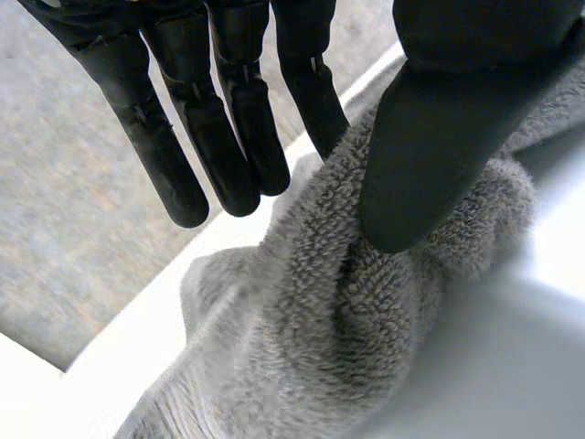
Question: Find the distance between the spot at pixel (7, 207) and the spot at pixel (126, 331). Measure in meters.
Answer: I'd say 0.265 m.

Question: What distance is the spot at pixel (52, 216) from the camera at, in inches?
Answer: Maybe 22.0 in.

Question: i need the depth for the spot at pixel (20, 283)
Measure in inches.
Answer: Roughly 22.1 in.

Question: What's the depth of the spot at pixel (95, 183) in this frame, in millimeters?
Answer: Roughly 569 mm.

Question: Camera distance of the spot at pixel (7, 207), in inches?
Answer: Its depth is about 21.2 in.

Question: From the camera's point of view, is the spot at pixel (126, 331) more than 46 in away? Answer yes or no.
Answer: no

